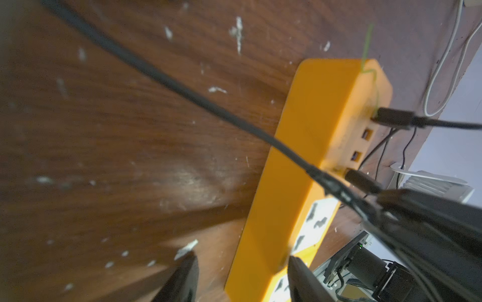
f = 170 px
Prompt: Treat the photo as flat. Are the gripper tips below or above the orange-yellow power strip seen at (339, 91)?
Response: below

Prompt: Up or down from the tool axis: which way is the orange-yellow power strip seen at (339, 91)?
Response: up

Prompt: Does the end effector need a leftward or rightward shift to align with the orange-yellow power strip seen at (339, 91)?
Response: right

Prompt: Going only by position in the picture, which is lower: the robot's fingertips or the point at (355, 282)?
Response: the point at (355, 282)

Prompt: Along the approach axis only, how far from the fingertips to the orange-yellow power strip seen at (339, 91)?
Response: roughly 1.5 cm

